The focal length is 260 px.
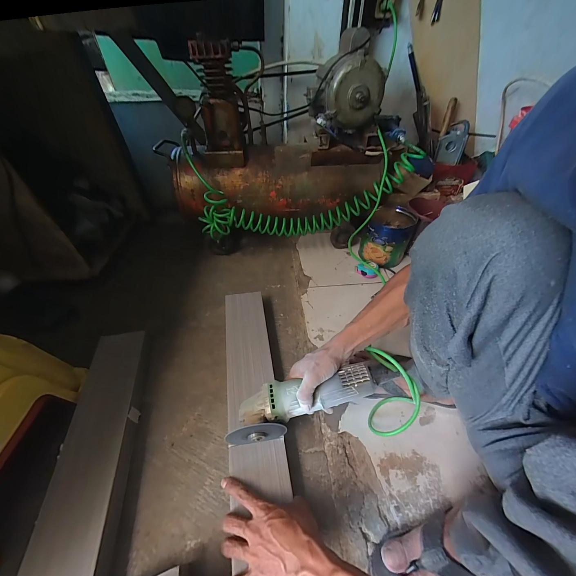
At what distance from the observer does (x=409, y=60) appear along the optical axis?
88.9 centimetres

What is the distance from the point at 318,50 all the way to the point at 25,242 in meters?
0.92

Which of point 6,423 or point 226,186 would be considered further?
point 226,186

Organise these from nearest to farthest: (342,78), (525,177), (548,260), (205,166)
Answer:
1. (548,260)
2. (525,177)
3. (342,78)
4. (205,166)

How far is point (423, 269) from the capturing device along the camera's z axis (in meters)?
0.28

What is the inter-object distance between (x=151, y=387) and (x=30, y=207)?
0.48 meters

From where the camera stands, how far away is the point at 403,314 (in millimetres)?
439

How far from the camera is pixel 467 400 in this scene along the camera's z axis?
0.39m

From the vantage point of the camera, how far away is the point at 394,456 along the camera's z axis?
1.588 ft

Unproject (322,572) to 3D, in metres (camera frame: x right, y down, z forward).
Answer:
(0.039, 0.321, 0.287)

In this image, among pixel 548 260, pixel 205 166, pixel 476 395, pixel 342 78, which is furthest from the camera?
pixel 205 166

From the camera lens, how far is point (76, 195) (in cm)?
75.0

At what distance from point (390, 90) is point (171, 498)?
129.7 centimetres

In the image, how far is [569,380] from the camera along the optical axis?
0.27 meters

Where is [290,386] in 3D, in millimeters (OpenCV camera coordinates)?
(4, 173, 447)

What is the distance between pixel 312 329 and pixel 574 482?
54.1cm

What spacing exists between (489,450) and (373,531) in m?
0.23

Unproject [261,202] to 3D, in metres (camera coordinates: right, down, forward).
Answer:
(-0.081, -0.262, 0.785)

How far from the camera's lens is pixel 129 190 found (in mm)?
877

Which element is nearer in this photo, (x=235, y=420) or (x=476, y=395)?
(x=476, y=395)

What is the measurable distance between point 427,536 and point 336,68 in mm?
919

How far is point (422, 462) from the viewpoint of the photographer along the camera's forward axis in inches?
18.77
